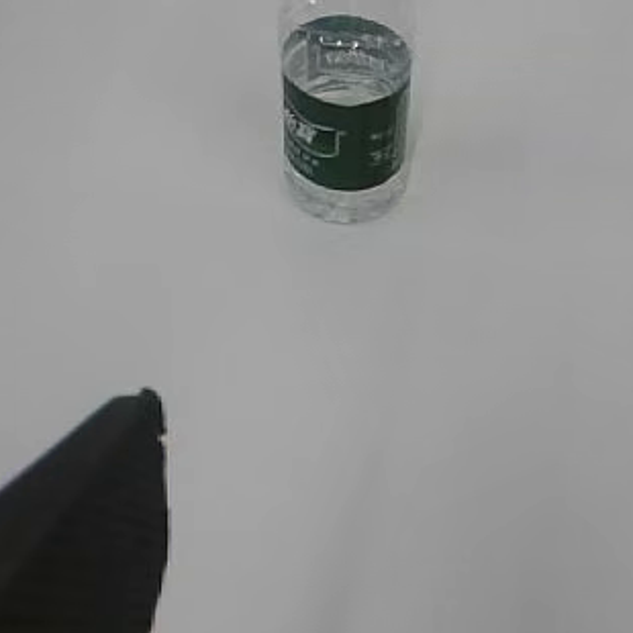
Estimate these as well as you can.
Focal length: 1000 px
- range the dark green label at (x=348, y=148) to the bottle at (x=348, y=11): 63 millimetres
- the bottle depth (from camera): 407 millimetres
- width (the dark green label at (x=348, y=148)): 54 millimetres
